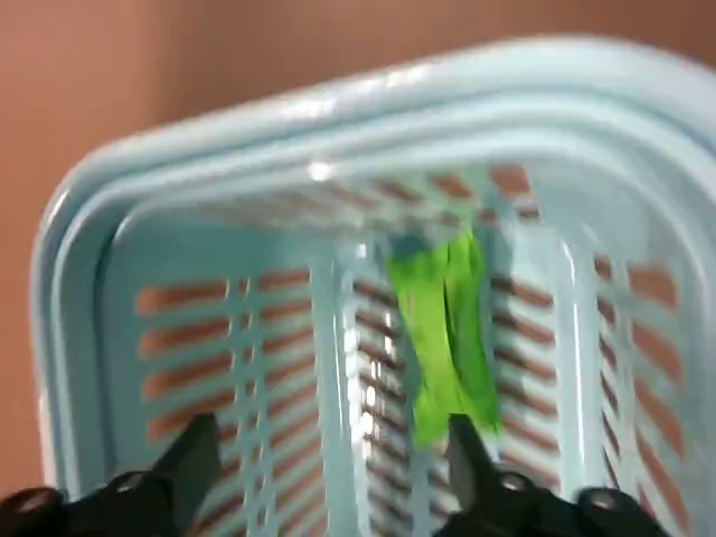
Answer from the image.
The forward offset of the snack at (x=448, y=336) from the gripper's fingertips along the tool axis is 0.081m.
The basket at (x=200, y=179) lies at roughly 0.137m from the camera.
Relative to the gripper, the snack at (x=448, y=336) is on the right.
